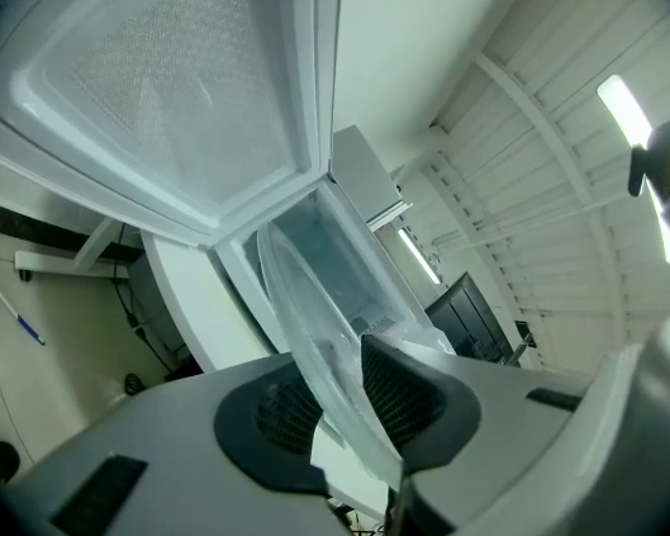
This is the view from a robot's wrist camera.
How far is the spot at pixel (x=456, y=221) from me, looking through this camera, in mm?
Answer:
It's 2302 mm away.
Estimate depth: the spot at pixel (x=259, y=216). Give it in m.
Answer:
0.304 m.
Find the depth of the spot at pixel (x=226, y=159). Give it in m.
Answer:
The camera is 0.173 m from the spot at pixel (x=226, y=159).
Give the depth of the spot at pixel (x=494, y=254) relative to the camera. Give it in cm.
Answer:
I'd estimate 218.1 cm.
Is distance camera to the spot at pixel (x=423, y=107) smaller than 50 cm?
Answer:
no
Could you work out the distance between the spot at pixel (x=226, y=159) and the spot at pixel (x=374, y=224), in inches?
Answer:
Just about 33.2 in.
